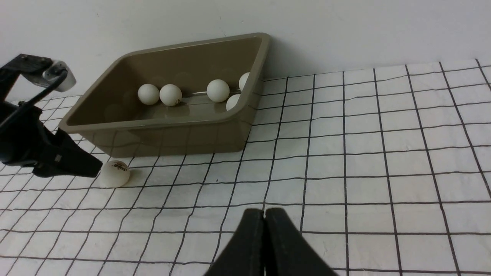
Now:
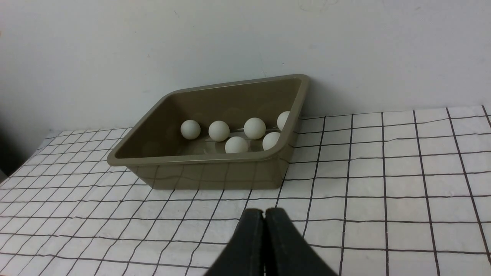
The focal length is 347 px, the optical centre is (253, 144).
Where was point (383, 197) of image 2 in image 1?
[342, 154]
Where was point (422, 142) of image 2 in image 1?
[381, 100]
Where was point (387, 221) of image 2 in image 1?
[346, 177]
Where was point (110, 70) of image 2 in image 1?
[57, 31]
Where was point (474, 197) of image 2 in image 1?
[429, 150]
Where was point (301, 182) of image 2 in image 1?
[264, 143]
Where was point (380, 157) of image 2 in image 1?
[341, 115]
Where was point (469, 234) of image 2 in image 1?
[423, 186]
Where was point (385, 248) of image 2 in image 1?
[344, 203]
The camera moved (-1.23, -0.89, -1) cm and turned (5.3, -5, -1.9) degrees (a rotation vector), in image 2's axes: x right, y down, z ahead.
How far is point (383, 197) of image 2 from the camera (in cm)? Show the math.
Match in image 1: (342, 154)
Lens distortion: small
Without the rotation = (342, 154) rotated by (-5.3, 5, 1.9) degrees = (375, 191)
Disparity in x = 375 - 383 = -8 px, too small to triangulate
Depth ≈ 44.9 cm
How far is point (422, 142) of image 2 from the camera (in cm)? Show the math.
Match in image 1: (381, 100)
Lens distortion: small
Without the rotation = (381, 100) rotated by (-5.3, 5, 1.9) degrees = (417, 136)
Disparity in y = 136 - 142 = -6 px, too small to triangulate
Depth ≈ 51.0 cm
